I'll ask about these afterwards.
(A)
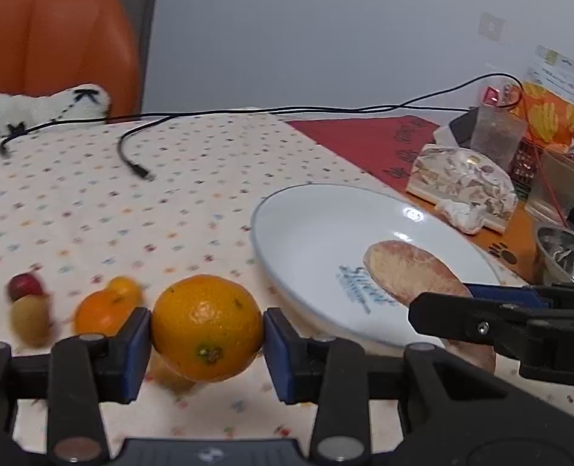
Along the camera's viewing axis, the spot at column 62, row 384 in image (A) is 7.5 centimetres out.
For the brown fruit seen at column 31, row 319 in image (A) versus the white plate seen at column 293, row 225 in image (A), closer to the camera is the brown fruit.
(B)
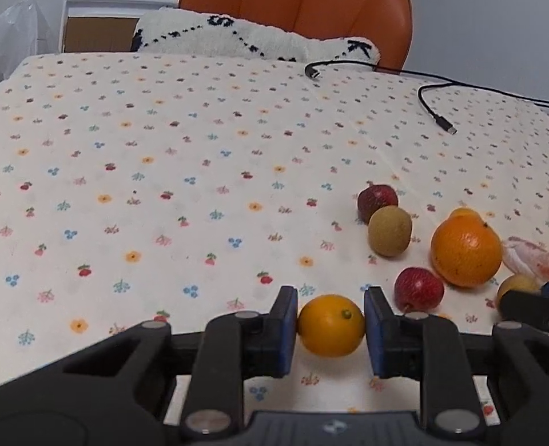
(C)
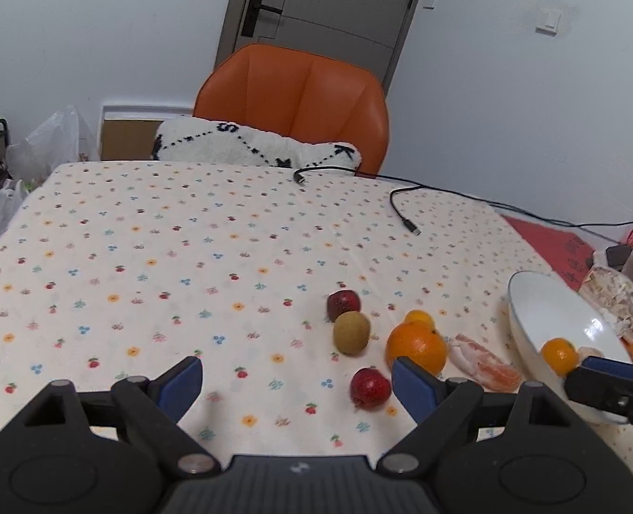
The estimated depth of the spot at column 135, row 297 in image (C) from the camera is 21.5 centimetres.
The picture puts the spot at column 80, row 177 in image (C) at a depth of 32.1 centimetres.
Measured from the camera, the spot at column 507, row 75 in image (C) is 101.3 centimetres away.
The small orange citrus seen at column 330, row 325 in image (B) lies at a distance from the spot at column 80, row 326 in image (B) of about 10.7 centimetres.
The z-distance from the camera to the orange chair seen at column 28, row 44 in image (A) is 73.3 centimetres.
